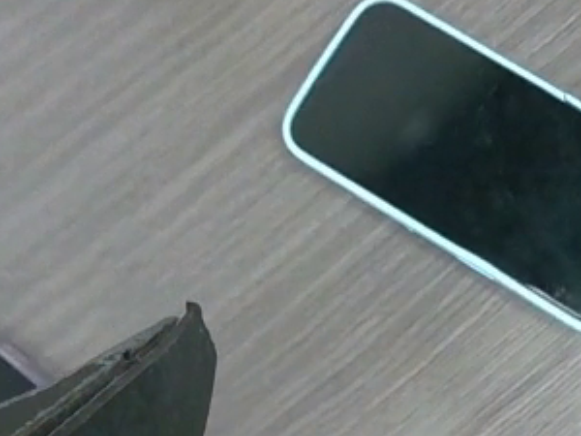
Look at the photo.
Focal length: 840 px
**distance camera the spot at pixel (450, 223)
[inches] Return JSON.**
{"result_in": 12.4}

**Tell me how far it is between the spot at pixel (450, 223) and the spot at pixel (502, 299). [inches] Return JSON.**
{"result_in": 1.4}

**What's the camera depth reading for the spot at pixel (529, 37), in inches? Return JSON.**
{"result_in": 12.9}

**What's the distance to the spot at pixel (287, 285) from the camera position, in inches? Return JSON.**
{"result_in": 13.3}

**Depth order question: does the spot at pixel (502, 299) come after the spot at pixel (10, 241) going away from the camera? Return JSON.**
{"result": false}

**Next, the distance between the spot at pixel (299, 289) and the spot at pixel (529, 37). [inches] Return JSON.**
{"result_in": 5.4}

